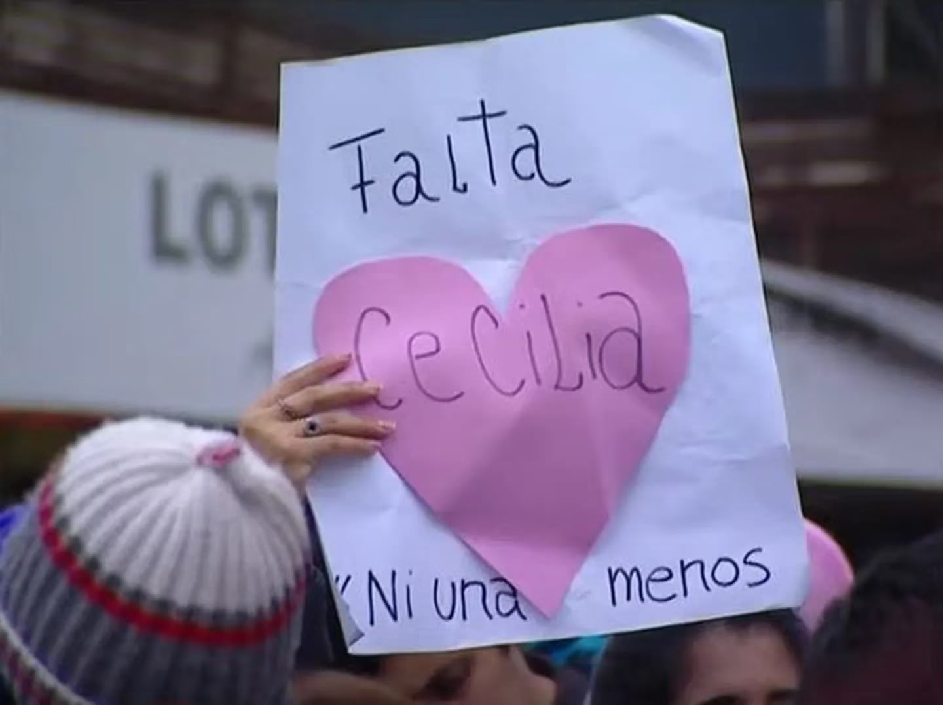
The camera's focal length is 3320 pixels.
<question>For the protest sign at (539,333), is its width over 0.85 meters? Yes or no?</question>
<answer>no</answer>
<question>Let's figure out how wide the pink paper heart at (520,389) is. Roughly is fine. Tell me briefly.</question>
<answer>0.3 meters, roughly.</answer>
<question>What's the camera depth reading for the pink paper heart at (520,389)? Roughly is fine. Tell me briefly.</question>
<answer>Roughly 2.5 meters.</answer>
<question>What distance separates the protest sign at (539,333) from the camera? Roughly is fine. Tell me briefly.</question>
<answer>Its depth is about 2.5 meters.</answer>
